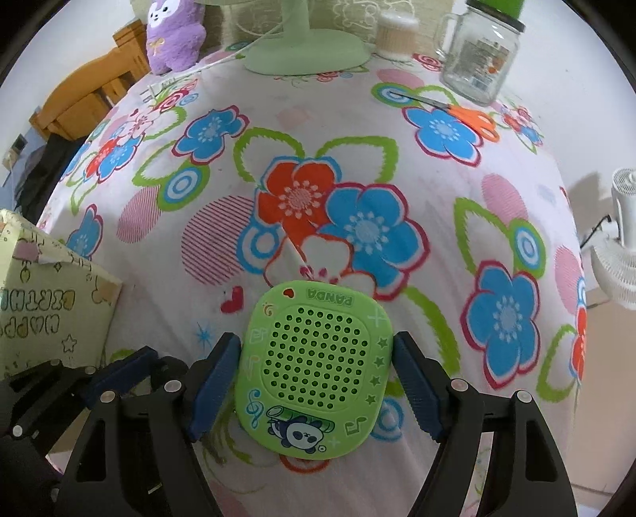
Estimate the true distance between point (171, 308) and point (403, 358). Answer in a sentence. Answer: The direct distance between point (171, 308) and point (403, 358) works out to 13.7 cm.
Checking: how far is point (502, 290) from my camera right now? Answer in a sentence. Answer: The depth of point (502, 290) is 13.1 cm.
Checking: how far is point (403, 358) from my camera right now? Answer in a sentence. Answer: Point (403, 358) lies at roughly 9.8 cm from the camera.
